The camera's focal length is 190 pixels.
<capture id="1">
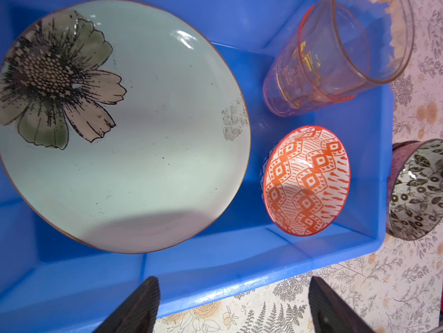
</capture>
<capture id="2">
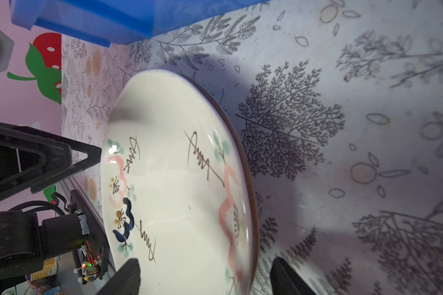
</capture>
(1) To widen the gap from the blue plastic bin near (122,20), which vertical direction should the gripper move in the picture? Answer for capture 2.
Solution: Down.
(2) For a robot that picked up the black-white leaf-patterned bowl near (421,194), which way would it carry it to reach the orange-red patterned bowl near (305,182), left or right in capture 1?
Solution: Left.
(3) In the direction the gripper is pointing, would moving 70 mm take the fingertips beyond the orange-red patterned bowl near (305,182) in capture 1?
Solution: No.
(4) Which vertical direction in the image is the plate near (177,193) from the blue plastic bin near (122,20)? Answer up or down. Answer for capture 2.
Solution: Down.
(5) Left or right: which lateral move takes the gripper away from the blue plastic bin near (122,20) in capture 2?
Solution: Right.
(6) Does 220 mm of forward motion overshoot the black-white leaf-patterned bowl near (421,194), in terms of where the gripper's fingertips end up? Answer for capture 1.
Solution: Yes.
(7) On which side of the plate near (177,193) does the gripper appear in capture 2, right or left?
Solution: Right.
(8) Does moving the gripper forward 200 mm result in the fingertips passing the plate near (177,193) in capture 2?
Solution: Yes.
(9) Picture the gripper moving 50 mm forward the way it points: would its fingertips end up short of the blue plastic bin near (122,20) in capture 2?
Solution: Yes.
